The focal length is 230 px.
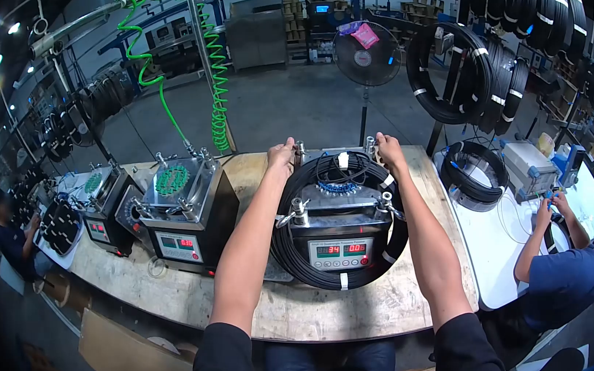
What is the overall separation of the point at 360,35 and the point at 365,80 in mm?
403

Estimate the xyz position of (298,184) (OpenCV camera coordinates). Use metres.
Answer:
(0.004, -0.002, 0.450)

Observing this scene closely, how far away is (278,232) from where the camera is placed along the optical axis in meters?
0.465

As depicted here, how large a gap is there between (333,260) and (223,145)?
72.8 cm

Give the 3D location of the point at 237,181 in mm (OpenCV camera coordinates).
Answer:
(-245, -15, 900)

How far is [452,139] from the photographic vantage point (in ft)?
6.481

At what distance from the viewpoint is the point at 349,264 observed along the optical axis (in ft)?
1.661

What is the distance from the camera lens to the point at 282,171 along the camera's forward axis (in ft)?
1.558

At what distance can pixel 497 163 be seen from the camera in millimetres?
682

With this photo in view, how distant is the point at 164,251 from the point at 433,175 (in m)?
0.996

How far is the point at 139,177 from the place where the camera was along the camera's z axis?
78.6 centimetres

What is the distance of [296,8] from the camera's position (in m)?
4.277

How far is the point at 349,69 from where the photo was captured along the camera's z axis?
4.359ft

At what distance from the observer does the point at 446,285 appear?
26.7 centimetres

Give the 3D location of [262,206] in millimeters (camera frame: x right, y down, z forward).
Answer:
(-63, 39, 408)

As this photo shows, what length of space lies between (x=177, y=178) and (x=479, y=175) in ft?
3.831

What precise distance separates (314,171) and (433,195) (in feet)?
1.804
